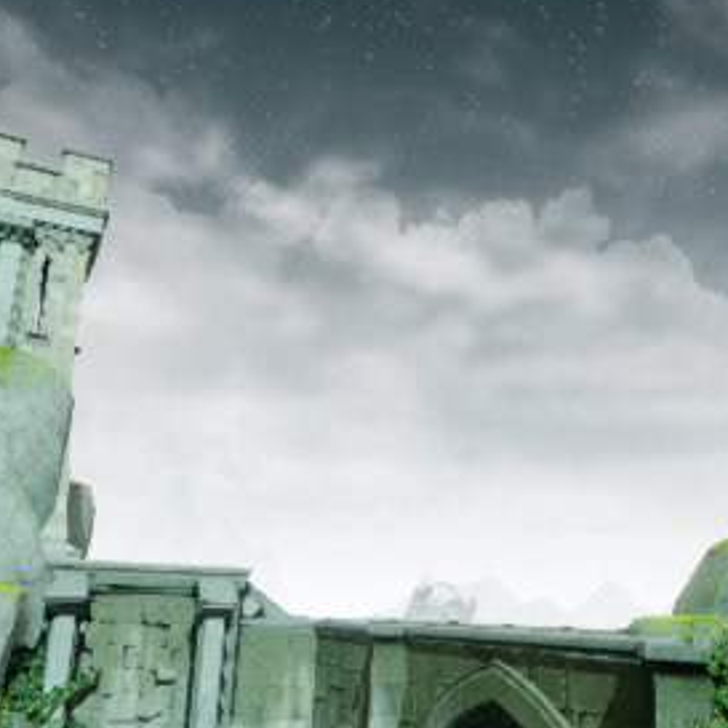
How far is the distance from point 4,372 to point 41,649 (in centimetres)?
662

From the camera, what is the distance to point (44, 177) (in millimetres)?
23996

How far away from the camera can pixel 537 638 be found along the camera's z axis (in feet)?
44.3

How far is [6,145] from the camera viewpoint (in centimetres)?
2384

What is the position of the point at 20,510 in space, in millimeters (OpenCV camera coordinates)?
(-7726, 3417, 20498)

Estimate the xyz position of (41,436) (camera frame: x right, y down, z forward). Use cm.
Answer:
(-763, 180, 2161)

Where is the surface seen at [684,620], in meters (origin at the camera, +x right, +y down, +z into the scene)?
(5.22, 4.17, 13.19)

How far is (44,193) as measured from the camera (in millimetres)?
23883

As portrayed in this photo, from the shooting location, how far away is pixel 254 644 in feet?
75.0

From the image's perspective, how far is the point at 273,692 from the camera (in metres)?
22.7

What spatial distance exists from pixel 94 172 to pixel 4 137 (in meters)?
2.29

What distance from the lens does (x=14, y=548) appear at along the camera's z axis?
20126 mm

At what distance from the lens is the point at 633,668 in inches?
452

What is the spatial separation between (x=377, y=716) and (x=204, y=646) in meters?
5.53

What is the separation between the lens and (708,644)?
10014 mm

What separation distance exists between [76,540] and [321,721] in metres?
9.03

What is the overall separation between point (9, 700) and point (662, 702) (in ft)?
49.8
